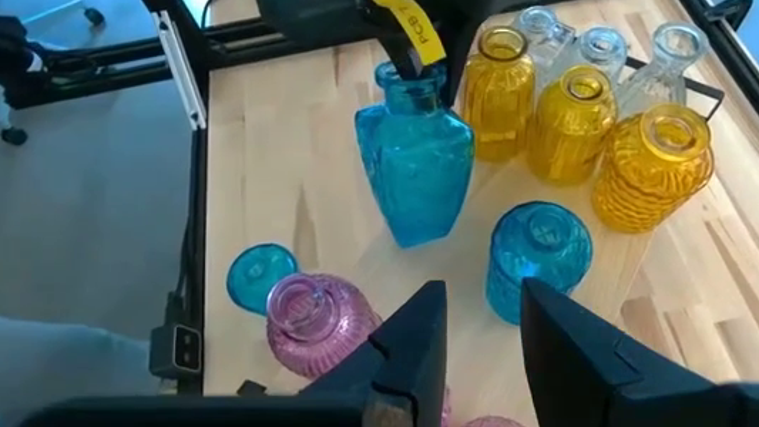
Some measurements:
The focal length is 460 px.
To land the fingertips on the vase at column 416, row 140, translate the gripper 25 mm to the left, 1 mm up and 194 mm forward.
